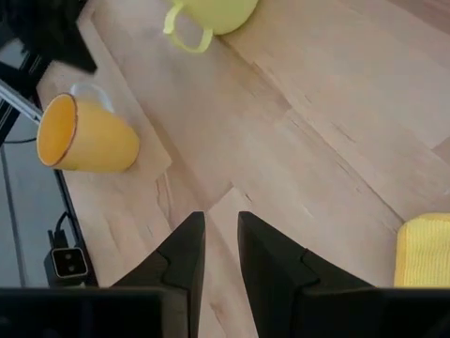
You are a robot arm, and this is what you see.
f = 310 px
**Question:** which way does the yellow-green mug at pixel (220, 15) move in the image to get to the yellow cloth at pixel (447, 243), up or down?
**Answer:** down

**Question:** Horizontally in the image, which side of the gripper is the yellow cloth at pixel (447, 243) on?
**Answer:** right

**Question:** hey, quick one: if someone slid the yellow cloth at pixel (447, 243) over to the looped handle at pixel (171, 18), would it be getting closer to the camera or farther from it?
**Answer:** farther

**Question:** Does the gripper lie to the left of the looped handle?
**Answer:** nope

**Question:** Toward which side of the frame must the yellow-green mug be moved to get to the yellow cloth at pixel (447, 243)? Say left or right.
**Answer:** right

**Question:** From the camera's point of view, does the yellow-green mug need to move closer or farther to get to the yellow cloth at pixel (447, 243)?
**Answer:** closer

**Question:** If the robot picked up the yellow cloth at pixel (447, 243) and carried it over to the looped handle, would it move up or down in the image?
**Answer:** up

